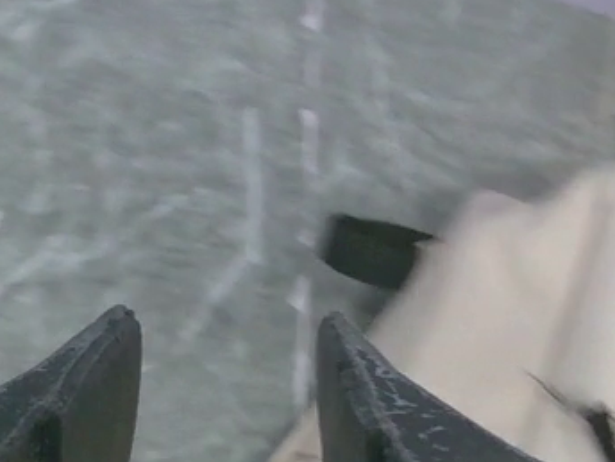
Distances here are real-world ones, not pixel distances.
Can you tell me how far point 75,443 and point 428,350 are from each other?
29.1 cm

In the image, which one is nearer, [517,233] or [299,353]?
[517,233]

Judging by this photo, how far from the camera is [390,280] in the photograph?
17.21 inches

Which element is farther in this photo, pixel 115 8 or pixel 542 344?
pixel 115 8

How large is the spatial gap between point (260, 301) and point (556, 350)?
0.537 feet

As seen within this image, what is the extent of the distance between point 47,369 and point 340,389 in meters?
0.040

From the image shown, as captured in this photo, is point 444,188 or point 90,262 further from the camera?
point 444,188

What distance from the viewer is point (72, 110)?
16.98 inches

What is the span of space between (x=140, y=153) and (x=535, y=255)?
22.1 centimetres

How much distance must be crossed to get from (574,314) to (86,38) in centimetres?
30.8

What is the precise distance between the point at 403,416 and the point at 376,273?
1.139 feet

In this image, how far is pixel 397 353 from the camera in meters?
0.380

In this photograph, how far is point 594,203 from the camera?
1.275 ft

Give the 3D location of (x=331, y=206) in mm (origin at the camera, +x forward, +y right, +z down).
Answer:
(478, 14, -15)

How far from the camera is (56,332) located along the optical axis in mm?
386

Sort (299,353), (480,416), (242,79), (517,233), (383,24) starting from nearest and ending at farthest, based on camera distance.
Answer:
(480,416) < (517,233) < (299,353) < (242,79) < (383,24)

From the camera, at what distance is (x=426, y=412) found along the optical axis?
0.311ft

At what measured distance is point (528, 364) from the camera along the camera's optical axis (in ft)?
1.149

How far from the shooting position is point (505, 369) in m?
0.353

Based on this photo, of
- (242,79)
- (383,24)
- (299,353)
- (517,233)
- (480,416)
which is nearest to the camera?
(480,416)

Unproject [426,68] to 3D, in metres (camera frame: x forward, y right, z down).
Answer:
(0.551, 0.083, -0.114)

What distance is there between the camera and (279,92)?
1.615ft

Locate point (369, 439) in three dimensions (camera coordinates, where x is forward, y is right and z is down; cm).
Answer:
(8.6, 0.7, 2.3)
